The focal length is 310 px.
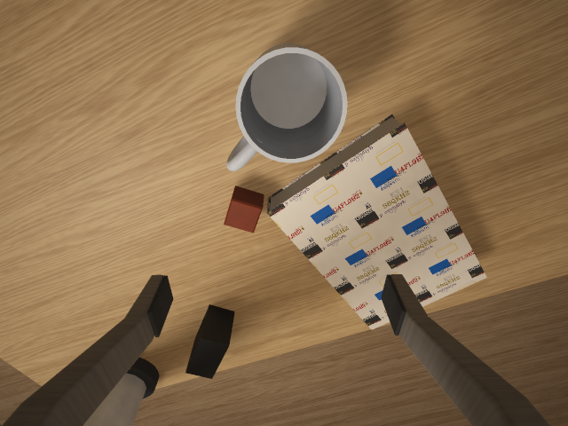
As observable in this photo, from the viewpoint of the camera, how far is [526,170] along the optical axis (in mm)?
308

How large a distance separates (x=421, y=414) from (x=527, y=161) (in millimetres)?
2139

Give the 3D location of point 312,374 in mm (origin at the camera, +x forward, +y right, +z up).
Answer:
(1678, 158, -886)

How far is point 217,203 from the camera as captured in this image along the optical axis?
0.324 m

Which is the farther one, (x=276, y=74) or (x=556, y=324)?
(x=556, y=324)

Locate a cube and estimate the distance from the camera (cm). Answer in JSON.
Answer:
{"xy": [244, 209], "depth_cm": 29.2}

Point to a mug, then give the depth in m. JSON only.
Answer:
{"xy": [288, 106], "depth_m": 0.271}

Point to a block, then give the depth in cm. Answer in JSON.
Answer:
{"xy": [211, 342], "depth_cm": 35.7}

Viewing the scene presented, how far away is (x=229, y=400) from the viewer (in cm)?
179.9

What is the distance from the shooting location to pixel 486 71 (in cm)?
26.1

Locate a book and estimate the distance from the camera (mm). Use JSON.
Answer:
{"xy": [376, 223], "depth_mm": 299}

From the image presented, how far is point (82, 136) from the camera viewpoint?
28.6 centimetres

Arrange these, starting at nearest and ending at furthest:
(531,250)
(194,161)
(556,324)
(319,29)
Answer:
1. (319,29)
2. (194,161)
3. (531,250)
4. (556,324)

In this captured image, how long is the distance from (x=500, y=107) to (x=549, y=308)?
64.86 inches

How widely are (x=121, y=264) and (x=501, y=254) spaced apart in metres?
0.450

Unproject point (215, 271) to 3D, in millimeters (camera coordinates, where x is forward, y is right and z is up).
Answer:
(371, -83, -70)

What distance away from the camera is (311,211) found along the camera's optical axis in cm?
29.2

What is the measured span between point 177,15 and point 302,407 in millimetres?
2092

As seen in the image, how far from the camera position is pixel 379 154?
10.39 inches

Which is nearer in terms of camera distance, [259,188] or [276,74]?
[276,74]

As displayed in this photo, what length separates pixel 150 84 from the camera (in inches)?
10.39
